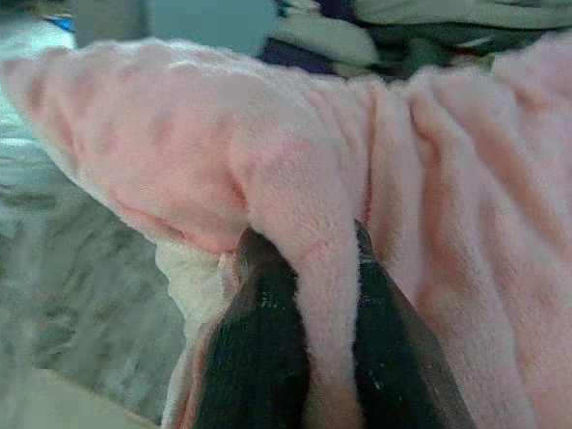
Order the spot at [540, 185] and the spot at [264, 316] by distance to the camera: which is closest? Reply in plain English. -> The closer one is the spot at [264, 316].
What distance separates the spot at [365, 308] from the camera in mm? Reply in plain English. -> Somewhere near 62 millimetres.
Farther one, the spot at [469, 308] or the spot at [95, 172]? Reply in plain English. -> the spot at [95, 172]
